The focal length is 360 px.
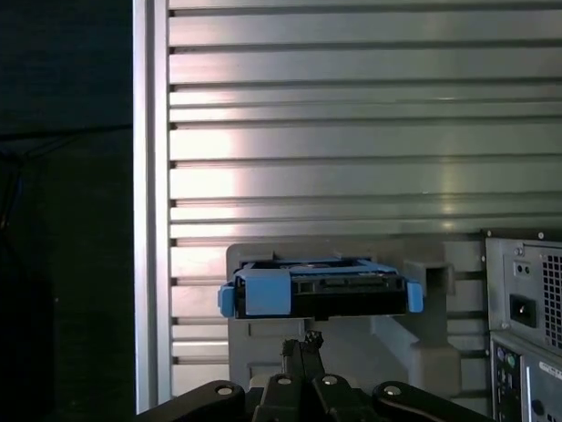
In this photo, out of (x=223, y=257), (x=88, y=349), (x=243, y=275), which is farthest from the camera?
(x=88, y=349)

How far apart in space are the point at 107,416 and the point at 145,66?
3.946 ft

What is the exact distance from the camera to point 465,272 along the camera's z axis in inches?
14.34

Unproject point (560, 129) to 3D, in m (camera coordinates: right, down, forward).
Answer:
(0.288, -0.084, 0.370)

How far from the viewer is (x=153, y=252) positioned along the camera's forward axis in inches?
14.48

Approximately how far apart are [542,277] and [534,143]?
0.491 ft

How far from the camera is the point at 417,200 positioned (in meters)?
0.367

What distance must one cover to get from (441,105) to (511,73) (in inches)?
3.17

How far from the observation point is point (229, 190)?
14.44 inches

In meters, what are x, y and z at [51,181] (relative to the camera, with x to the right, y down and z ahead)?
(-0.760, -0.097, 1.179)

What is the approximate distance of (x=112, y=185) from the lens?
1.174m

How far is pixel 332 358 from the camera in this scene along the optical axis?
35.1cm

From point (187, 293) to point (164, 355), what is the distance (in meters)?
0.067

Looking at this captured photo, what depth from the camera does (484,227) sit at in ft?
1.193

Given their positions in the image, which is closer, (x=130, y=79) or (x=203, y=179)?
(x=203, y=179)

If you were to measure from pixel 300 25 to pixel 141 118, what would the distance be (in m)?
0.190

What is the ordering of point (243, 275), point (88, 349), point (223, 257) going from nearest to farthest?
1. point (243, 275)
2. point (223, 257)
3. point (88, 349)

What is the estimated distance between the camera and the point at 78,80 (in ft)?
3.931

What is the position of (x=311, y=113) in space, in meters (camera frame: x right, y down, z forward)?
(0.032, -0.100, 0.369)

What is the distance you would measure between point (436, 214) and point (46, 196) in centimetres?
123.7

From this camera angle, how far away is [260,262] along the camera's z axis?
0.326 metres

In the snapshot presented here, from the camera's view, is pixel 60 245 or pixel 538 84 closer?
pixel 538 84
